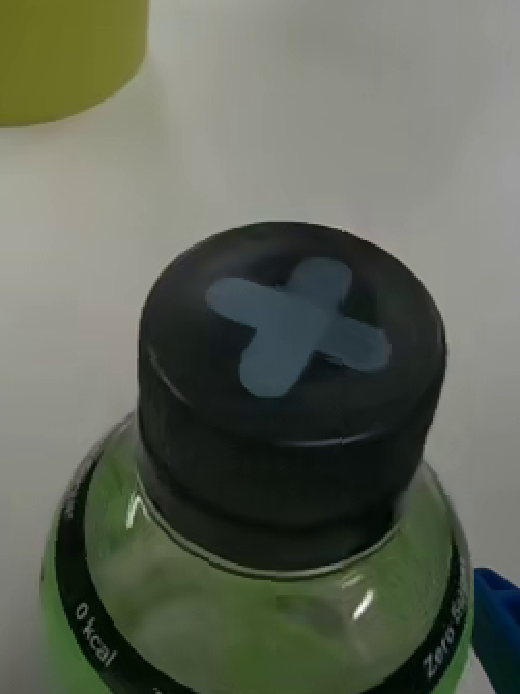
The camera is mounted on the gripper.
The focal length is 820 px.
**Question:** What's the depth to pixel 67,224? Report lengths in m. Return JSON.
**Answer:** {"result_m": 0.387}

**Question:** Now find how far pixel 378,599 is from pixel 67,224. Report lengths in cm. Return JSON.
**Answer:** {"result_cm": 32.2}

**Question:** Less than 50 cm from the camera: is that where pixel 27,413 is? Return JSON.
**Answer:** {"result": true}

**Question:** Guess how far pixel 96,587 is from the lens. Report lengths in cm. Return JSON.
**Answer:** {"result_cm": 10.0}

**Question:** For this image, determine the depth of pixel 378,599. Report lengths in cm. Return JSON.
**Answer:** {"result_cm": 9.6}

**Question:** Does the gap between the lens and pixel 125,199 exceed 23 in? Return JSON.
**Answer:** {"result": false}

